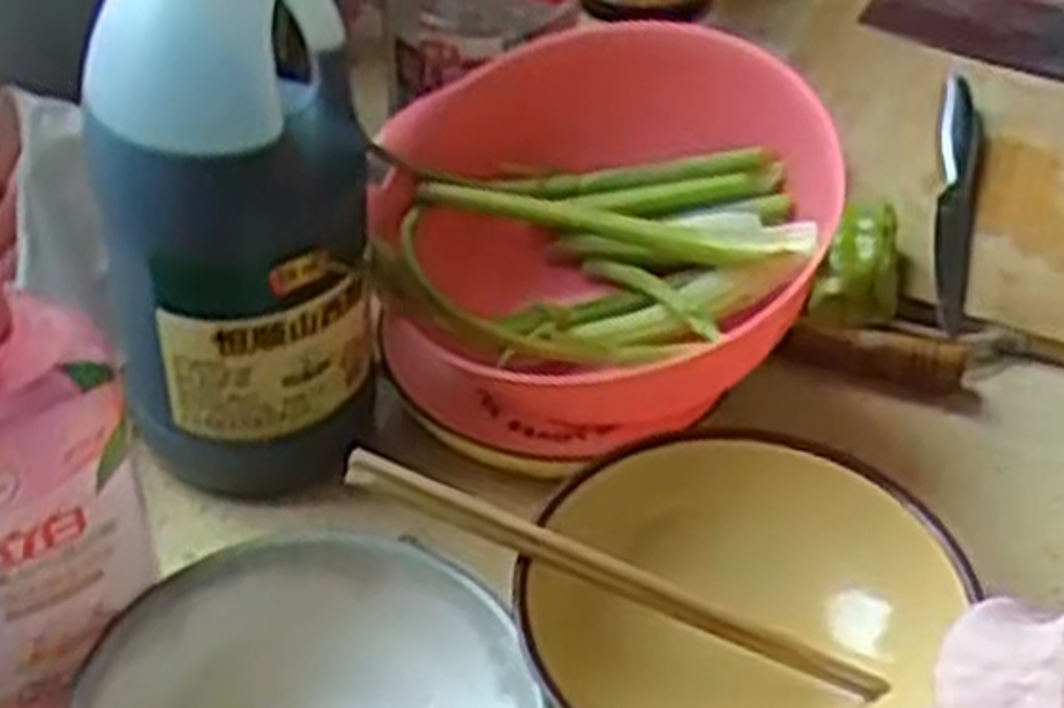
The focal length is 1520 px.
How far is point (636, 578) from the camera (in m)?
0.598
